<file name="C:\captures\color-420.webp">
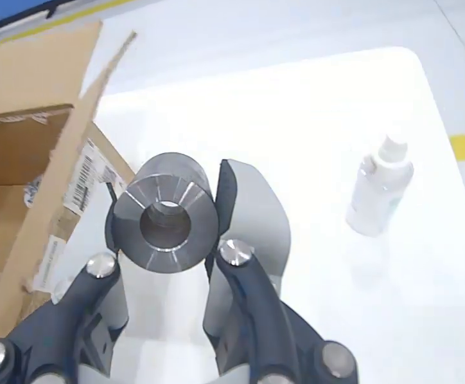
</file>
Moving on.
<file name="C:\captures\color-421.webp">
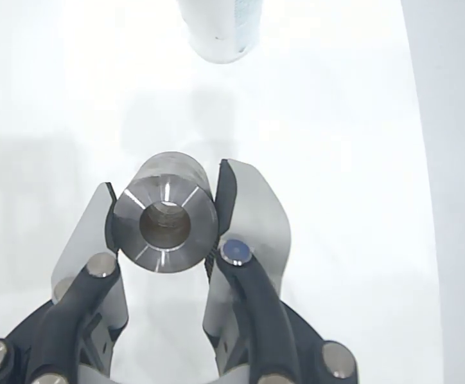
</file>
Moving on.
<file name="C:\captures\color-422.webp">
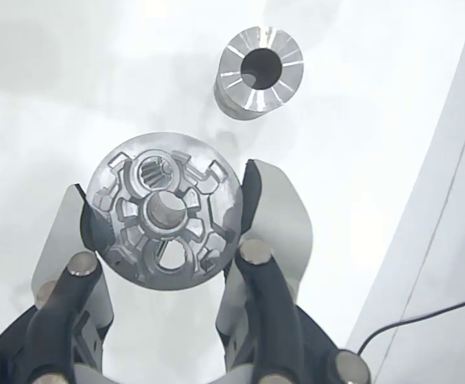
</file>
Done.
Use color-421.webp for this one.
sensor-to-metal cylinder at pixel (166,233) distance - 4.0 inches
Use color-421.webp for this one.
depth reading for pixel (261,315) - 3.0 inches
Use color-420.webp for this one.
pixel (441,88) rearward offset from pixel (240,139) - 31.8 inches
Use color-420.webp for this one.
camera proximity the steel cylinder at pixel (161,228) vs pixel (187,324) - the steel cylinder at pixel (161,228)
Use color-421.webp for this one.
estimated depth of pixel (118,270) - 3.3 inches
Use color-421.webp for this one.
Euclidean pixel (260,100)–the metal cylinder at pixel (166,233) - 4.0 inches
